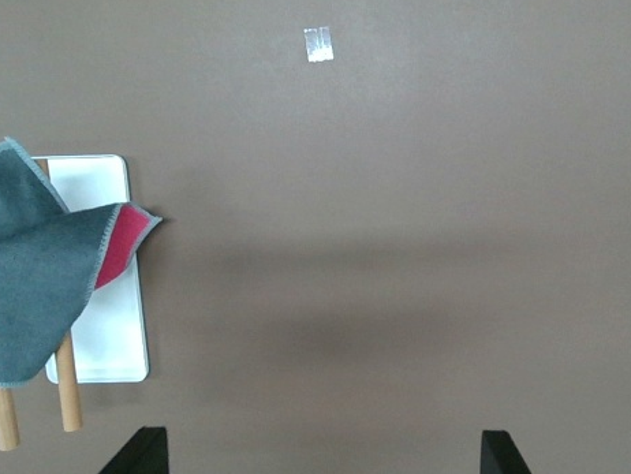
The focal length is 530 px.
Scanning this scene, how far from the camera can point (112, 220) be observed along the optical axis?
46.6 centimetres

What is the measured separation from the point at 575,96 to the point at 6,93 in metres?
0.562

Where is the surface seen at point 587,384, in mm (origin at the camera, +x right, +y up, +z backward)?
(301, -163, -558)

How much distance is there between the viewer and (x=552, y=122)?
20.08 inches

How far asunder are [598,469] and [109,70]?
0.678m

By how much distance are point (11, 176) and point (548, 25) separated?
0.493 m

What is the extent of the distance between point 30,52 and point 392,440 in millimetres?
546

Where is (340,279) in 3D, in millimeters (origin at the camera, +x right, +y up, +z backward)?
(27, -44, -555)

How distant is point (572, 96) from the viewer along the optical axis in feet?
1.654

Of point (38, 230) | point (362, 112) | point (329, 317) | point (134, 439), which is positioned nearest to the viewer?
point (134, 439)

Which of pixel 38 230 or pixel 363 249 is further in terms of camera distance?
pixel 363 249

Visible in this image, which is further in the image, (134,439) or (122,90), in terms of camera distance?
(122,90)

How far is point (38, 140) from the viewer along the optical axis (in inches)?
21.64

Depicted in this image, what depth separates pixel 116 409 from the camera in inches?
23.65

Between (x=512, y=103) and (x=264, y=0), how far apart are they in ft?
0.855

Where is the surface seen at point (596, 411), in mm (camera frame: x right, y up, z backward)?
(314, -196, -563)

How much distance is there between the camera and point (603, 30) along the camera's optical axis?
49.1 centimetres

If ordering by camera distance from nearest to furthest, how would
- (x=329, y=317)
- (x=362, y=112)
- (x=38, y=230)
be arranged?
(x=38, y=230)
(x=362, y=112)
(x=329, y=317)

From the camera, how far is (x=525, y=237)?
533 millimetres

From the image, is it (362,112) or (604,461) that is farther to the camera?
(604,461)

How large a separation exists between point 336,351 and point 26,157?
1.115ft

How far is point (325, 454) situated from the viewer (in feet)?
1.949

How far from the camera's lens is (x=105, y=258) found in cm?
49.4
